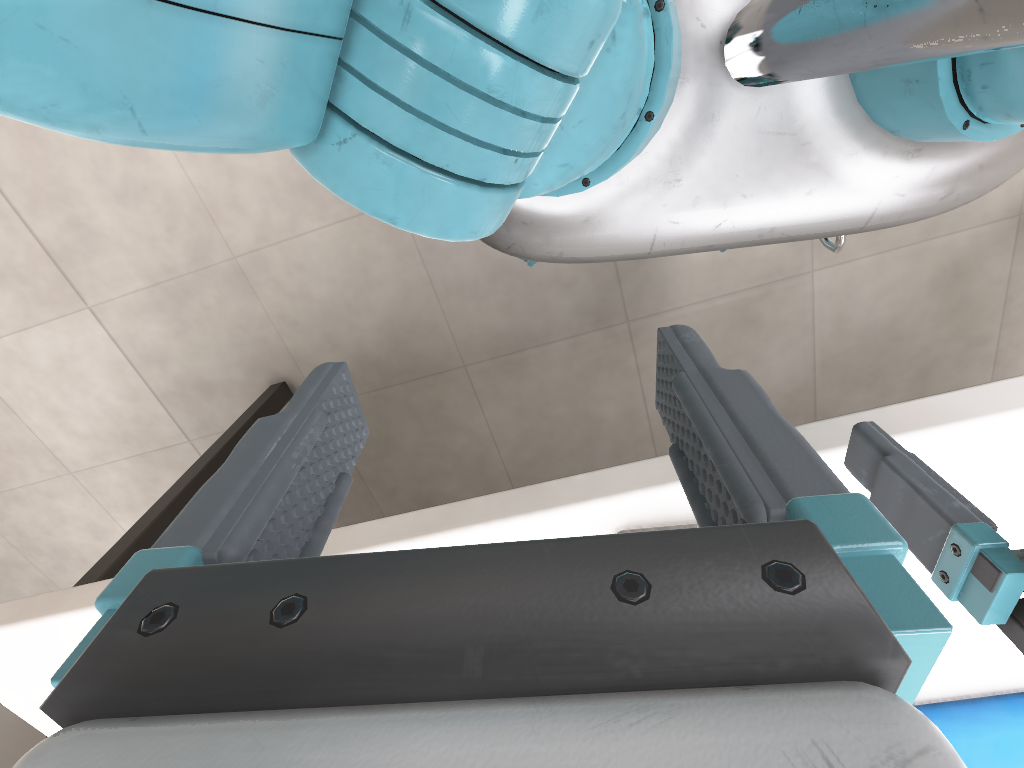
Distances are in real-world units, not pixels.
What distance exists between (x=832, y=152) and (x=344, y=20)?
358 mm

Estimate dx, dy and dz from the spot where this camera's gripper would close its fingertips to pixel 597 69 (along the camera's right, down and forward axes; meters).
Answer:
(0.044, -0.153, 0.082)

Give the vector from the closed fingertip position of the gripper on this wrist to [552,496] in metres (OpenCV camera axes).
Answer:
(0.041, 0.107, 0.305)

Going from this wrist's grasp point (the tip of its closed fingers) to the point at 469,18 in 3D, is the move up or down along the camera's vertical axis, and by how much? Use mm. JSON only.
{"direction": "up", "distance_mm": 110}

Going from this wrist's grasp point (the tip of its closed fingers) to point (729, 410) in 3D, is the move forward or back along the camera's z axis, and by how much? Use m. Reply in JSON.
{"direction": "back", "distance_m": 0.051}

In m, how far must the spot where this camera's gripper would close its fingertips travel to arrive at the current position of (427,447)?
1.178

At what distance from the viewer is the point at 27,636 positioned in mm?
553

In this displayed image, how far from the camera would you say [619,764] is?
0.043 m

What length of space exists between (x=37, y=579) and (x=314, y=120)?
7.261 ft

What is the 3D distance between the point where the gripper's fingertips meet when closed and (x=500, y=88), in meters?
0.099

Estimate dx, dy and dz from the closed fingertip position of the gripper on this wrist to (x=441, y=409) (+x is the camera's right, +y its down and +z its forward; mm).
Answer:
(-179, 66, 1085)

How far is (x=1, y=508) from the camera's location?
4.766 ft

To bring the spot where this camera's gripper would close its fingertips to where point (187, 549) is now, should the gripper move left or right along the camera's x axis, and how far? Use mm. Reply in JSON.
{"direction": "left", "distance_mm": 55}

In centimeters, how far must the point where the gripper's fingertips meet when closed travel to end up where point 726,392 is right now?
6.8

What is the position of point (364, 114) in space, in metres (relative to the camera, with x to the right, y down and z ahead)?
(-0.050, -0.092, 0.165)

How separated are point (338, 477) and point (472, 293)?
38.63 inches

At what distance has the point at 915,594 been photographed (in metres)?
0.064

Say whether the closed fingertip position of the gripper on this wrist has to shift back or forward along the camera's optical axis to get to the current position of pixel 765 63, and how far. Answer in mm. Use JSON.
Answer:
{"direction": "forward", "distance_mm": 128}

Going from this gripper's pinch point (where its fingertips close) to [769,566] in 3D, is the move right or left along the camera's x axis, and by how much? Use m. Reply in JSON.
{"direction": "right", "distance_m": 0.034}

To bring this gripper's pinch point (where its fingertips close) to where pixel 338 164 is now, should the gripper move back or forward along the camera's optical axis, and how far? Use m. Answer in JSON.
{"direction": "forward", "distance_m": 0.024}
